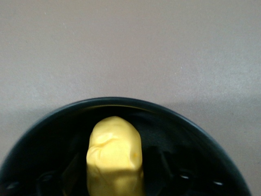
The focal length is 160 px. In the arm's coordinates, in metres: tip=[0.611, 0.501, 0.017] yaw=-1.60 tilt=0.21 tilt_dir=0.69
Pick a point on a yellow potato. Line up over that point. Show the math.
Yellow potato: pixel (114, 152)
Spot straight below the gripper: (121, 156)
Offset right in the picture ≈ 0.005 m (measured in the arm's xy plane; from this camera angle, the point appears left of the landing spot)
Offset up in the picture ≈ 0.017 m
Picture right, in the arm's axes = (cos(yaw), sin(yaw)) = (cos(-1.60), sin(-1.60)) = (-0.029, -1.000)
Picture up, in the arm's axes = (-sin(yaw), cos(yaw)) = (1.000, -0.029)
Move = offset right × picture right + offset up × picture up = 0.005 × (-0.029, -1.000) + 0.017 × (1.000, -0.029) = (0.017, -0.005) m
New position = tip + move = (0.611, 0.501) + (0.017, -0.005) = (0.628, 0.496) m
Length of the move = √(0.017² + (-0.005)²) = 0.018 m
Already lined up (within 0.02 m)? 0.018 < 0.02, so yes
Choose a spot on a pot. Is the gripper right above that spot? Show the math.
Pot: pixel (44, 138)
Spot straight below the gripper: (121, 156)
Offset right in the picture ≈ -0.053 m
Offset up in the picture ≈ 0.026 m
Picture right, in the arm's axes = (cos(yaw), sin(yaw)) = (cos(-1.60), sin(-1.60)) = (-0.029, -1.000)
Picture up, in the arm's axes = (-sin(yaw), cos(yaw)) = (1.000, -0.029)
Move = offset right × picture right + offset up × picture up = -0.053 × (-0.029, -1.000) + 0.026 × (1.000, -0.029) = (0.028, 0.052) m
New position = tip + move = (0.611, 0.501) + (0.028, 0.052) = (0.639, 0.553) m
Length of the move = √(0.028² + 0.052²) = 0.059 m
Lined up (within 0.02 m)? 0.059 ≥ 0.02, so no
